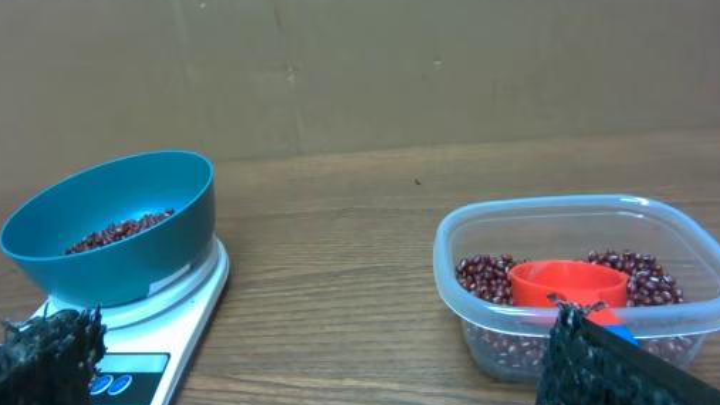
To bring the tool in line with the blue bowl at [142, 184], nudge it left.
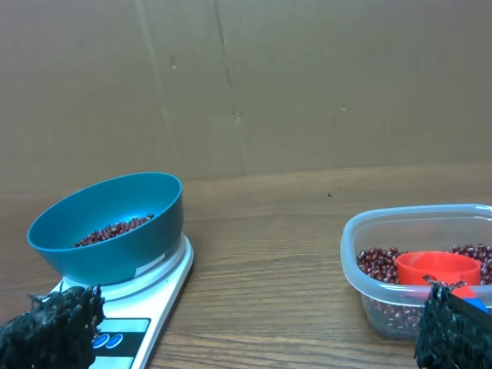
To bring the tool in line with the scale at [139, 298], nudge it left.
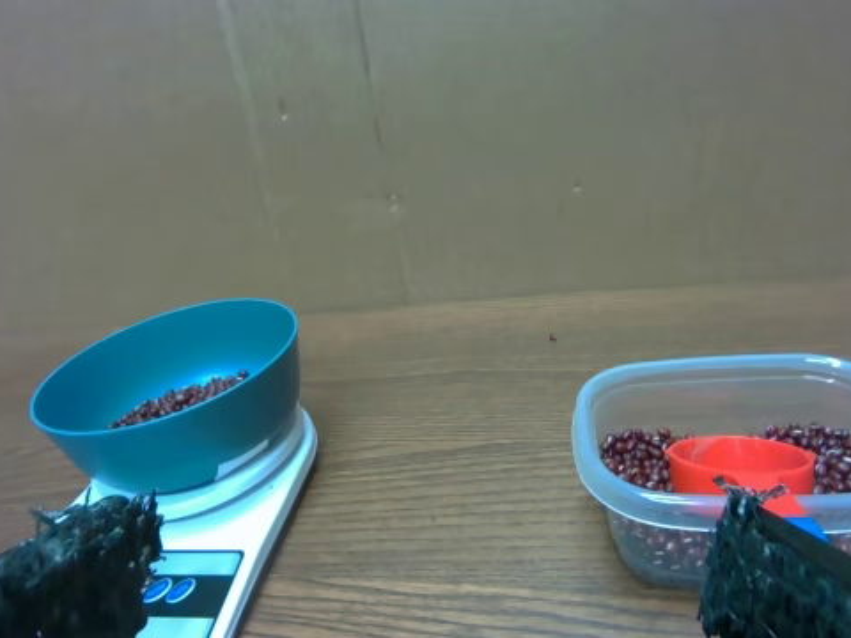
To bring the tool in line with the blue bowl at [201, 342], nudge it left.
